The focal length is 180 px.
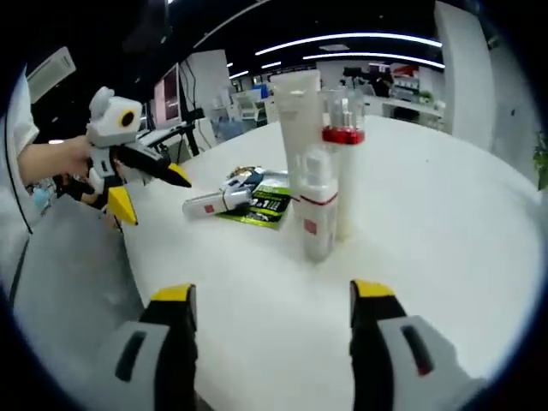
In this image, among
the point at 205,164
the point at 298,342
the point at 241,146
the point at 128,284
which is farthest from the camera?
the point at 241,146

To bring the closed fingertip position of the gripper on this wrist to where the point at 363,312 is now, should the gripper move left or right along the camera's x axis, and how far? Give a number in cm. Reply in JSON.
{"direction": "right", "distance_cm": 3.4}

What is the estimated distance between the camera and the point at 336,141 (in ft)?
0.475

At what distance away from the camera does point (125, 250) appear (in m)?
0.250

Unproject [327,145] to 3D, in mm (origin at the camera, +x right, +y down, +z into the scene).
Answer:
(51, -54, 154)

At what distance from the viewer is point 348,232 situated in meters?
0.209

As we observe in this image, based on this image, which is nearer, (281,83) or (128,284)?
(281,83)

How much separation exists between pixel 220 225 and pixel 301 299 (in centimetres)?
16.7

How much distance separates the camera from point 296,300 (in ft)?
0.510

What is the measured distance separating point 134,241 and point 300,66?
6002mm

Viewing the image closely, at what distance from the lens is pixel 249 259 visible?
20.8 cm

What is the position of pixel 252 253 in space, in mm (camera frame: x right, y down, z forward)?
(-25, 60, 215)

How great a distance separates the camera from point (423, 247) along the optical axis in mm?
162

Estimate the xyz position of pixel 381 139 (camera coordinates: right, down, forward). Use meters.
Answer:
(0.348, -0.206, 0.471)

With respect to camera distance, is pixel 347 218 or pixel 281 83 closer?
pixel 281 83

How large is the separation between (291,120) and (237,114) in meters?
3.674

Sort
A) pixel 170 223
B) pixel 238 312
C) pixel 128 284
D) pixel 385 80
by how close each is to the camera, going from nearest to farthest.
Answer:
1. pixel 238 312
2. pixel 128 284
3. pixel 170 223
4. pixel 385 80

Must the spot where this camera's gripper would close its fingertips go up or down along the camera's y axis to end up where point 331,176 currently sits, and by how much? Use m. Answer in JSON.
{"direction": "up", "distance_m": 0.078}

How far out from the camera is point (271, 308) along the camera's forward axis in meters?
0.152

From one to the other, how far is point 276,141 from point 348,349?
565mm

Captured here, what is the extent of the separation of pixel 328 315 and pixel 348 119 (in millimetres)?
178

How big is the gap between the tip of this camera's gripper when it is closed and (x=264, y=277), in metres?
0.064

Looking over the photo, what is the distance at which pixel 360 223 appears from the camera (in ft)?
0.723

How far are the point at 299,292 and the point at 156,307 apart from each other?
0.134 m

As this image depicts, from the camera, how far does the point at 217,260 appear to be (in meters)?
0.212

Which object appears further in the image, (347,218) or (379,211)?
(379,211)

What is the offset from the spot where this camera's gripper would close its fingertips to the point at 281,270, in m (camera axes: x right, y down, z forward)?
(-0.002, 0.017, 0.061)
